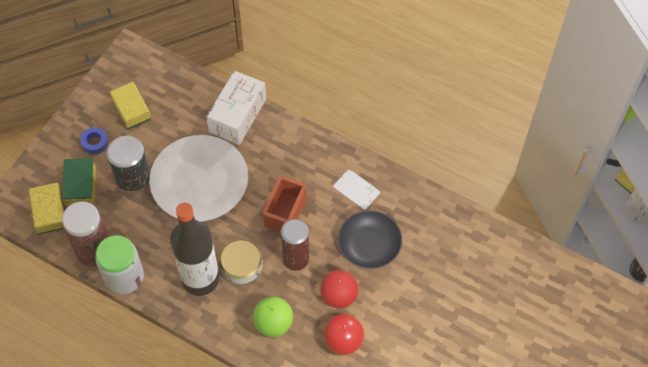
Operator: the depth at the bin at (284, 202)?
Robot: 7.5 ft
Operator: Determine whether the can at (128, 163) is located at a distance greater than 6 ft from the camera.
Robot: yep
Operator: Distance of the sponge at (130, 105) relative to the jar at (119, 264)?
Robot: 1.4 ft
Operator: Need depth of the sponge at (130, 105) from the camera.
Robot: 7.8 ft
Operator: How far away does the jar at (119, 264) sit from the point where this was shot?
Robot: 6.9 ft
